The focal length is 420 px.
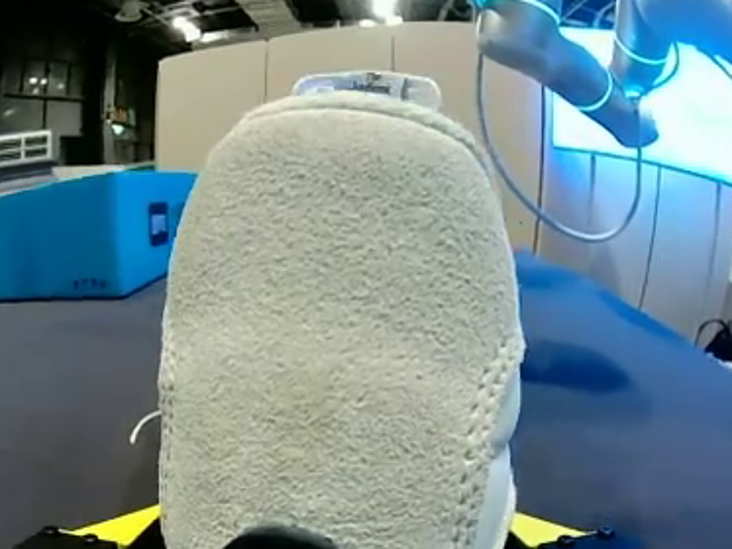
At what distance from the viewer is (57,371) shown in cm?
22.2

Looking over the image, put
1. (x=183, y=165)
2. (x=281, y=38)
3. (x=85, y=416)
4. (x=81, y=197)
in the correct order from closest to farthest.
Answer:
(x=85, y=416), (x=81, y=197), (x=281, y=38), (x=183, y=165)

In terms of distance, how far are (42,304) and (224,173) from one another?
1.522ft

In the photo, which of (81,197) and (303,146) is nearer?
(303,146)

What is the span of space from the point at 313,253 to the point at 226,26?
7092mm

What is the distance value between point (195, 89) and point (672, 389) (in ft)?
9.420

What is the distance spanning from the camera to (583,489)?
146mm

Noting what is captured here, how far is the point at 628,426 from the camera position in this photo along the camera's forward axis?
0.198 m

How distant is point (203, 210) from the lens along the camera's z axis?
0.066 m

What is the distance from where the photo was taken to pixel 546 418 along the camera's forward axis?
0.207m

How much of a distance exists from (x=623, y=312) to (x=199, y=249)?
52.9 centimetres

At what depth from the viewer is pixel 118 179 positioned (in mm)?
377

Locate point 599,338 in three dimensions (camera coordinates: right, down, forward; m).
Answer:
(0.226, 0.051, 0.352)

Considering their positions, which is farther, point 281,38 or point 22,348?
point 281,38

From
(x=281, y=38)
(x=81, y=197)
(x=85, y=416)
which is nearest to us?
(x=85, y=416)

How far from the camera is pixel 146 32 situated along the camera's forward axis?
523.6 centimetres

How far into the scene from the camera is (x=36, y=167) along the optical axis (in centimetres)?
231.0

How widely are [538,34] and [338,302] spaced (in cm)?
55.7

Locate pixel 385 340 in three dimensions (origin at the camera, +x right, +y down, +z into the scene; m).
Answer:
(0.003, 0.010, 0.060)

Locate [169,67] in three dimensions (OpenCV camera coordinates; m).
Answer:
(-1.278, -1.503, 2.389)

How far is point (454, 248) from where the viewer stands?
64 mm

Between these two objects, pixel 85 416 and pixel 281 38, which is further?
pixel 281 38

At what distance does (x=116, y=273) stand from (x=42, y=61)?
660.8 centimetres
